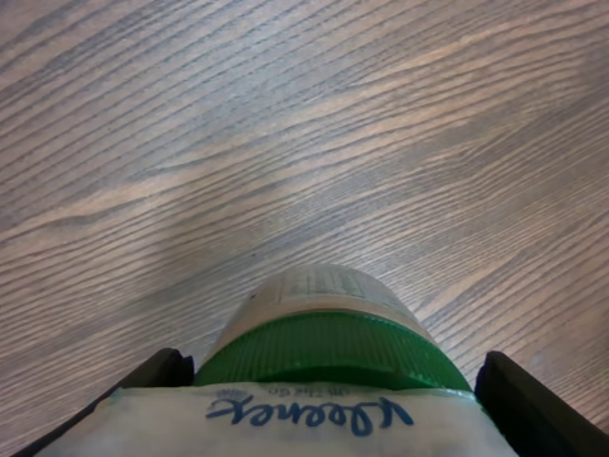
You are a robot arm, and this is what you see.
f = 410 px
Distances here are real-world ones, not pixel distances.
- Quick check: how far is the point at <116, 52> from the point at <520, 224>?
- 30.3 cm
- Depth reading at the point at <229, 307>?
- 28.8 cm
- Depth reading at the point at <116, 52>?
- 25.3 cm
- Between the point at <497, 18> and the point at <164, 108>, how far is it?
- 23.4 cm
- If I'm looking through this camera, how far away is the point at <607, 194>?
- 31.3 cm
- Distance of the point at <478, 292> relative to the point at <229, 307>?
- 18.9 cm
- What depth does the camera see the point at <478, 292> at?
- 31.2 cm
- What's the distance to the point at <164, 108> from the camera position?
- 26.2 cm
